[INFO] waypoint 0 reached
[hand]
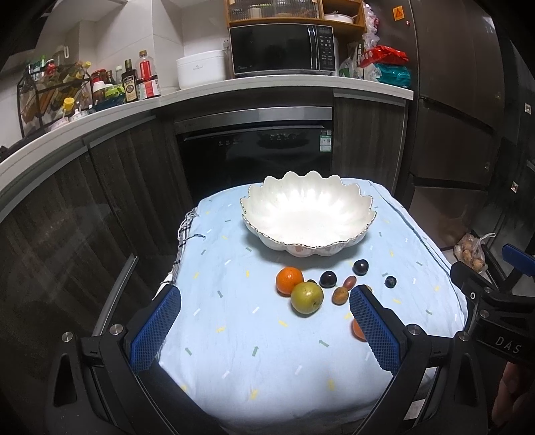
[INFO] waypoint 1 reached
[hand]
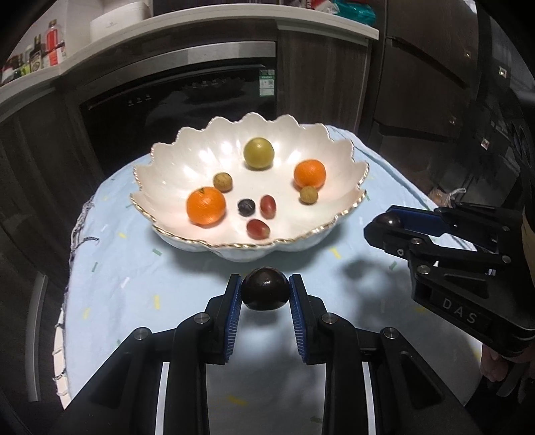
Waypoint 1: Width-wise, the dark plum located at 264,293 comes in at 2.7 cm.
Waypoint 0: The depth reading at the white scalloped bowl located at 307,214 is 47.7 cm.
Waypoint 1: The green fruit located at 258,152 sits 28.2 cm from the camera.
